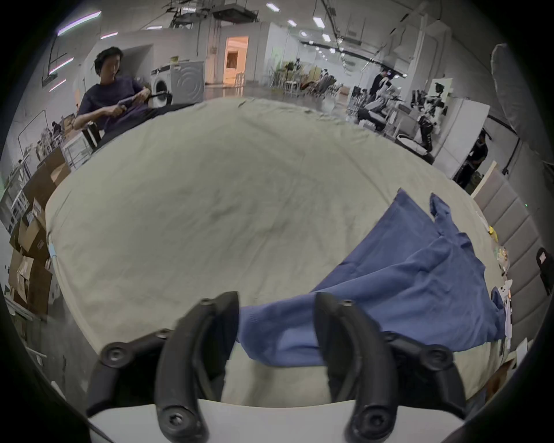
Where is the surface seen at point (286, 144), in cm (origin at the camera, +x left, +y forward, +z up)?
(-2.3, 38.6, 19.5)

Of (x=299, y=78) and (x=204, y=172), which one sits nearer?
(x=204, y=172)

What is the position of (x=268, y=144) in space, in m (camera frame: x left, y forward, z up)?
(0.022, 0.374, 0.191)

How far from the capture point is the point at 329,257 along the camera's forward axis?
0.198 metres

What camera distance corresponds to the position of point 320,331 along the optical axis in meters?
0.083

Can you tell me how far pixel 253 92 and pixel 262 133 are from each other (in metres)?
4.962

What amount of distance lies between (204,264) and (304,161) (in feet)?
0.936

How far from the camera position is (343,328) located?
0.062m

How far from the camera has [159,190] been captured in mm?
232

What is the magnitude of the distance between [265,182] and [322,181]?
0.111 m

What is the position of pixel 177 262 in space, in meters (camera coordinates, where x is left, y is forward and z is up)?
(0.116, 0.165, -0.047)

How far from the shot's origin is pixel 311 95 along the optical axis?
14.861ft

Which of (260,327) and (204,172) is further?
(204,172)

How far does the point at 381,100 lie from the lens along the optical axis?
2478 mm

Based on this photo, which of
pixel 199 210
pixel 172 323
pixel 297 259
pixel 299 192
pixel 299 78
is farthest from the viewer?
pixel 299 78

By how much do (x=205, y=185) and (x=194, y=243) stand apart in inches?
4.39

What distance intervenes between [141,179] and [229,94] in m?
4.893

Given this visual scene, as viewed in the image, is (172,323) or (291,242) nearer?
(172,323)

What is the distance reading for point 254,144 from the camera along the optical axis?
14.44 inches

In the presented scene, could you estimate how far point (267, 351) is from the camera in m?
0.118

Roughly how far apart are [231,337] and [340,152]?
472 mm

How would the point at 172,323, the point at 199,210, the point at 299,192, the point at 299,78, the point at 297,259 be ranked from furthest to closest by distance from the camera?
the point at 299,78 > the point at 299,192 > the point at 199,210 > the point at 297,259 > the point at 172,323

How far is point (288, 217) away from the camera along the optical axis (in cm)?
23.1
